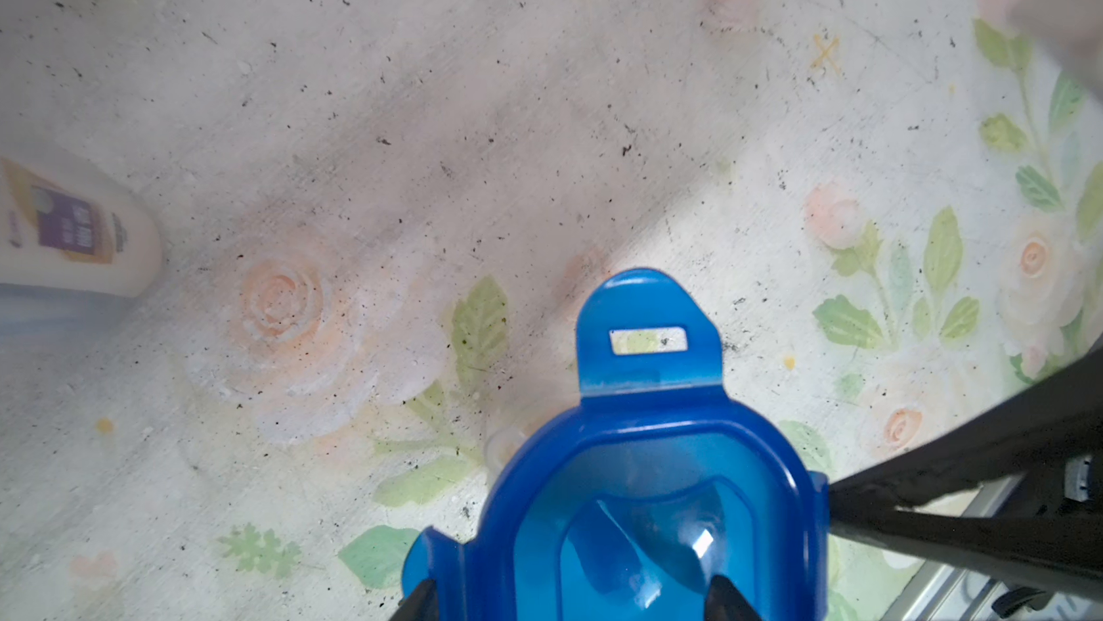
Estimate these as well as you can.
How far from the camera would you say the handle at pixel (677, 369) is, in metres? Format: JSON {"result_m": 0.10}
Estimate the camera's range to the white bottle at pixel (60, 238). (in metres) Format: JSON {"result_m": 0.15}
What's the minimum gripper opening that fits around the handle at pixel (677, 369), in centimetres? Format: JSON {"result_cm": 3}
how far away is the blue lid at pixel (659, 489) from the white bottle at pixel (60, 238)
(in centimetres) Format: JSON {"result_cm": 21}
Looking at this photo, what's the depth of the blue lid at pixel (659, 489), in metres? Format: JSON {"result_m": 0.10}
